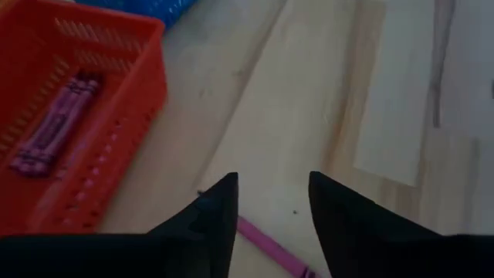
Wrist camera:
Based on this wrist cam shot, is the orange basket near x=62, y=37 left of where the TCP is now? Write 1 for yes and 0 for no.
1

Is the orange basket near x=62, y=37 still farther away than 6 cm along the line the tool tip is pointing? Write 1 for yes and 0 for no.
1

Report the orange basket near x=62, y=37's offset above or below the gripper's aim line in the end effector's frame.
6.3 cm up

